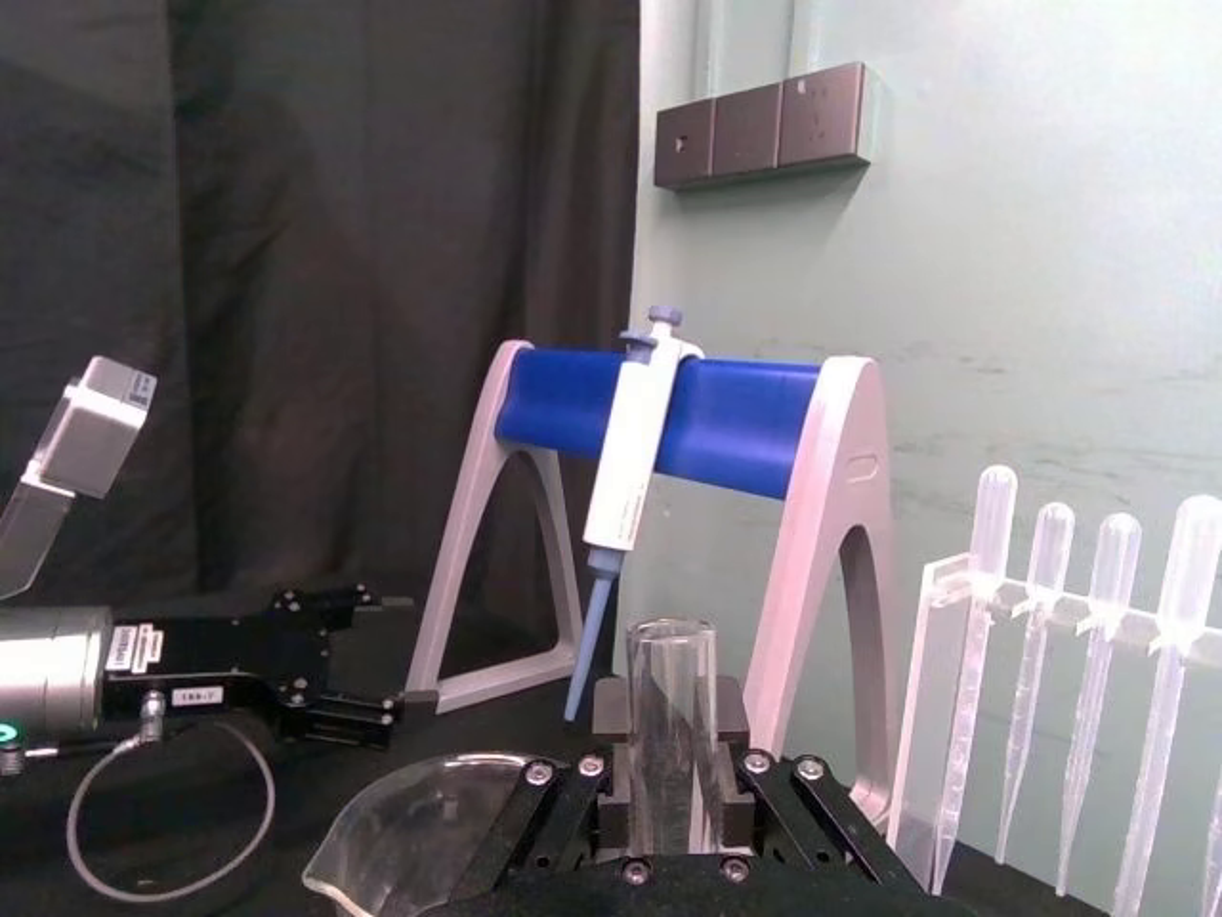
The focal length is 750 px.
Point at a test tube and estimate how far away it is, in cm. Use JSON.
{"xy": [673, 654], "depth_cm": 14.0}
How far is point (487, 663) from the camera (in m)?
0.647
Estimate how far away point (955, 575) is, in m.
0.325
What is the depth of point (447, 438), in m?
0.889
